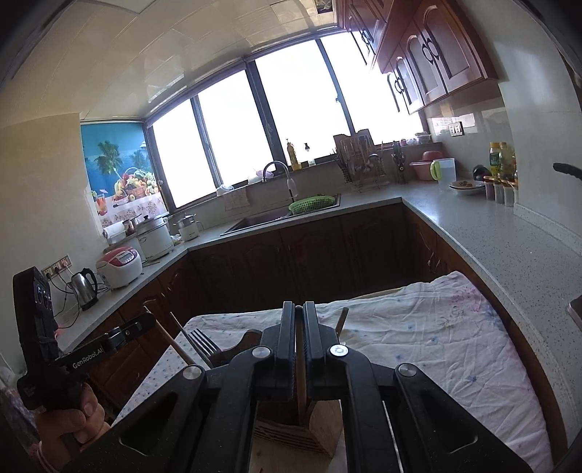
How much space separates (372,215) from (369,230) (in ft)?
0.274

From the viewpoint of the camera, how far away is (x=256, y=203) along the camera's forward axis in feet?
5.926

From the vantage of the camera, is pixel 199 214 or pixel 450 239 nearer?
pixel 450 239

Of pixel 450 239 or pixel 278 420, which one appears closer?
pixel 278 420

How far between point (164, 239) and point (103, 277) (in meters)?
0.580

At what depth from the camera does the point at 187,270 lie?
1429mm

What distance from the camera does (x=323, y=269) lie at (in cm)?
132.6

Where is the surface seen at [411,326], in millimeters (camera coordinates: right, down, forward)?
(220, 146, 366)

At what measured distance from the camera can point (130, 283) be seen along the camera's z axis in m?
1.073

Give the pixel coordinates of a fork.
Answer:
(202,342)

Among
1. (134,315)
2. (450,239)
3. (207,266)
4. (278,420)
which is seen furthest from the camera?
(207,266)

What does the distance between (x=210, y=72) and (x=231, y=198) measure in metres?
1.332

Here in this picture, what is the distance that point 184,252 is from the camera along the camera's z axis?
1.435 meters

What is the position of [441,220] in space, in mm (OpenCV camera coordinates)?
(490, -98, 632)

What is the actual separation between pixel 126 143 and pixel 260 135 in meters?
1.409

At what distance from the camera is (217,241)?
139.8 centimetres

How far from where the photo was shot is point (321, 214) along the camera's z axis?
3.938 feet

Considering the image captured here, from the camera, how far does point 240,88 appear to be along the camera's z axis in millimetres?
1639
